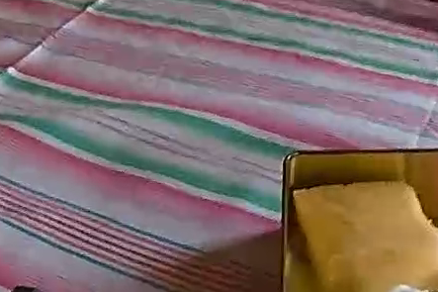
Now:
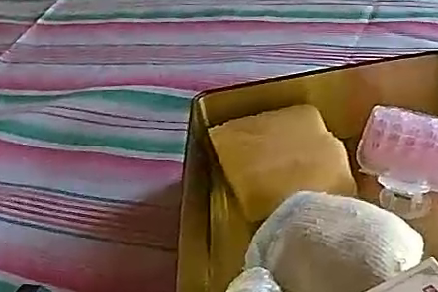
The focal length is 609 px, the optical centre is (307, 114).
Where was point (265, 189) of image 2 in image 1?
[358, 275]
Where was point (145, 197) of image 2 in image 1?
[210, 246]
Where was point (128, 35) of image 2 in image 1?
[189, 47]
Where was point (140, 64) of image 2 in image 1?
[203, 85]
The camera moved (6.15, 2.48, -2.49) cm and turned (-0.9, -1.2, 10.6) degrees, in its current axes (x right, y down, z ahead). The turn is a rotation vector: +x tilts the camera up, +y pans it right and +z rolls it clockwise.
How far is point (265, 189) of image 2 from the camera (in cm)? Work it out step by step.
In image 1: (358, 275)
Lens distortion: small
Corrected for the turn = (358, 275) rotated by (0.9, 1.2, -10.6) degrees = (398, 252)
Parallax in x = 398 - 265 = 133 px
Pixels from centre = 398 - 307 = 91 px
Depth = (focal length * move right - pixels from centre * move ahead) / parallax = (609 * 6.15 - 91 * (-2.49)) / 133 = (3745.35 - (-226.59)) / 133 = 3971.94 / 133 = 29.9 cm
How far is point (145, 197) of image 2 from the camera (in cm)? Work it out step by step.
In image 1: (210, 246)
Lens distortion: too large to triangulate
Estimated depth ≈ 34.8 cm
